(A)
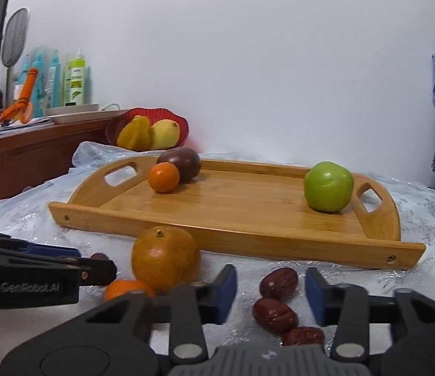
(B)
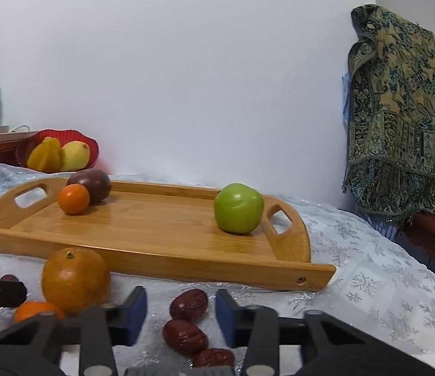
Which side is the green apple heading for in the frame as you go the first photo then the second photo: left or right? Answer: left
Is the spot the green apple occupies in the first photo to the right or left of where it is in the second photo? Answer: right
